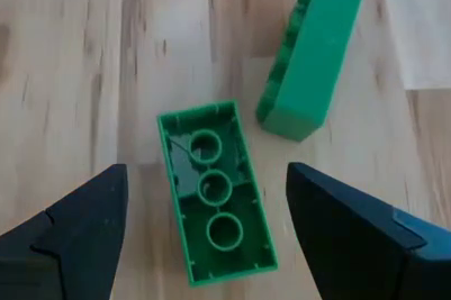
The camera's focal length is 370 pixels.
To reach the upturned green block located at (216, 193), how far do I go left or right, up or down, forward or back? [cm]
right by 0.4 centimetres / down by 1.9 centimetres / forward by 2.2 centimetres
